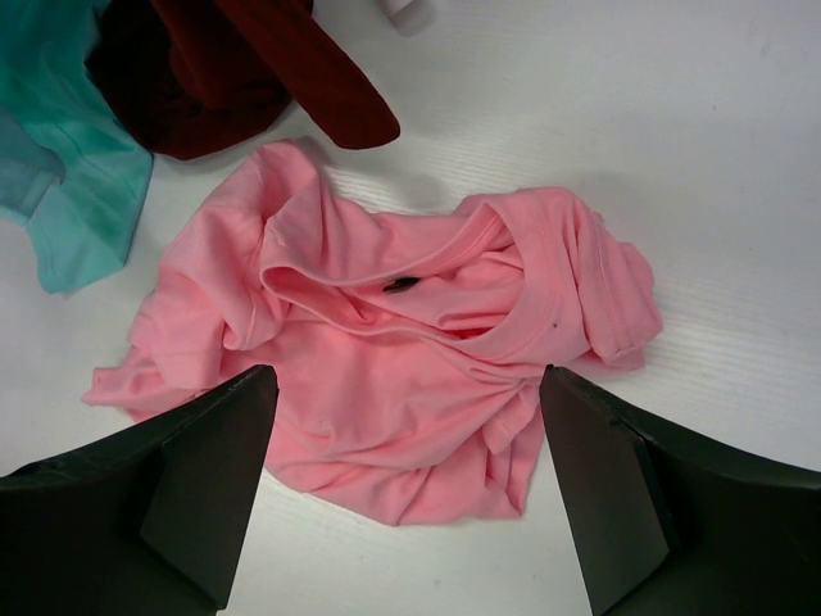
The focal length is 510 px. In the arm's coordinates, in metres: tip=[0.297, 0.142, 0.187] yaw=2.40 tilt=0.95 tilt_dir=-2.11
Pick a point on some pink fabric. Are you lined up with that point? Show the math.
Pink fabric: at (408, 424)
Where the gripper would land if it went straight down: (474, 359)
Gap right in the image ≈ -0.042 m
Gap up in the image ≈ -0.039 m
Image right, in the arm's axes = (cos(yaw), sin(yaw)) = (cos(2.40), sin(2.40)) = (-0.737, 0.675)
Image up, in the arm's axes = (-sin(yaw), cos(yaw)) = (-0.675, -0.737)
Move = gap right × image right + gap up × image up = -0.042 × (-0.737, 0.675) + (-0.039) × (-0.675, -0.737) = (0.057, 0.000) m
Goal = tip + move = (0.297, 0.142) + (0.057, 0.000) = (0.354, 0.142) m
Distance to move = √(0.057² + 0.000²) = 0.057 m
Lined up (within 0.02 m)? 0.057 ≥ 0.02, so no
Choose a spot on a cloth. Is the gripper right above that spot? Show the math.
Cloth: at (172, 95)
Where the gripper would land if it went straight down: (474, 359)
Gap right in the image ≈ -0.229 m
Gap up in the image ≈ 0.195 m
Image right, in the arm's axes = (cos(yaw), sin(yaw)) = (cos(2.40), sin(2.40)) = (-0.737, 0.675)
Image up, in the arm's axes = (-sin(yaw), cos(yaw)) = (-0.675, -0.737)
Move = gap right × image right + gap up × image up = -0.229 × (-0.737, 0.675) + 0.195 × (-0.675, -0.737) = (0.037, -0.298) m
Goal = tip + move = (0.297, 0.142) + (0.037, -0.298) = (0.334, -0.156) m
Distance to move = √(0.037² + (-0.298)²) = 0.300 m
Lined up (within 0.02 m)? 0.300 ≥ 0.02, so no
